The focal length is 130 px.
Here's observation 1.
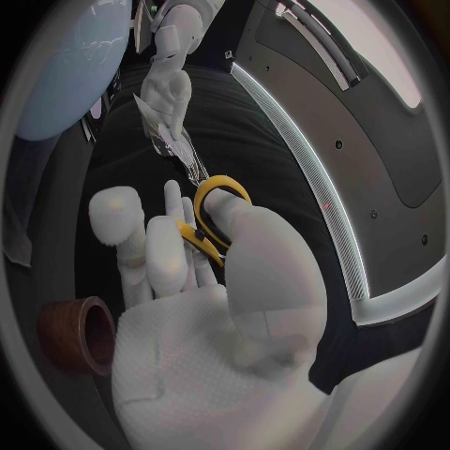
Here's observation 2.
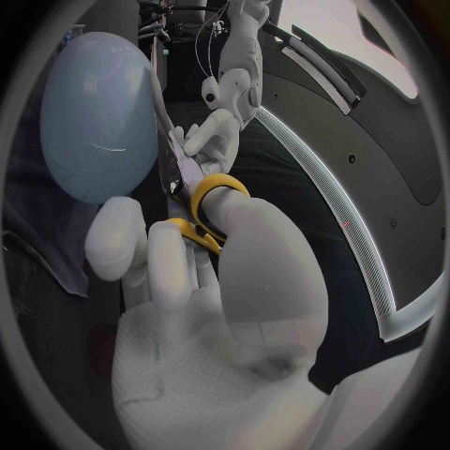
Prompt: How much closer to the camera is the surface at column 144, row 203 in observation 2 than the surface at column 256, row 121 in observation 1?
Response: 0.511 m.

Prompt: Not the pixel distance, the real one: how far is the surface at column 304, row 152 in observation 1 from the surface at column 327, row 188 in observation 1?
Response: About 0.427 m.

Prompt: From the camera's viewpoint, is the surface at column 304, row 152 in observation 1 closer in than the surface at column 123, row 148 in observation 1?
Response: No.

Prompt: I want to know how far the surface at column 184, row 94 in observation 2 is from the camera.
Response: About 1.806 m.

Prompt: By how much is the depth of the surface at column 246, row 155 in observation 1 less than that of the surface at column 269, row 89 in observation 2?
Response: 0.489 m.

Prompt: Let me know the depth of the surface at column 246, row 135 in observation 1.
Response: About 1.084 m.

